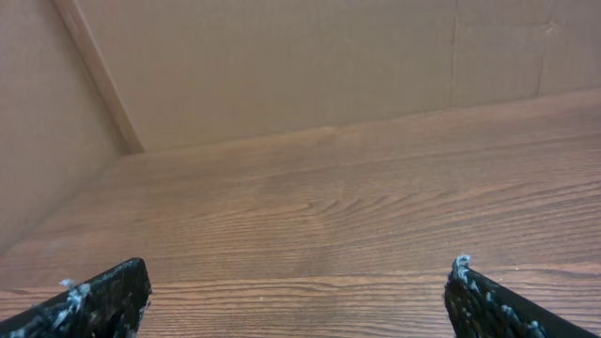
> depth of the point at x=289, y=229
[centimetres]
It's 37.4 centimetres away.
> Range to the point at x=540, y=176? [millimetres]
The camera is 360 millimetres from the point at x=540, y=176.
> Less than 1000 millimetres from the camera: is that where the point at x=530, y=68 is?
Yes.
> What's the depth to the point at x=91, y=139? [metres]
Somewhere near 0.654 metres.
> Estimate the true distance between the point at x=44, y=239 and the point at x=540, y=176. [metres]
Roughly 0.704 metres in a straight line.
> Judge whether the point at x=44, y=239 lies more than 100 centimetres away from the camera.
No.
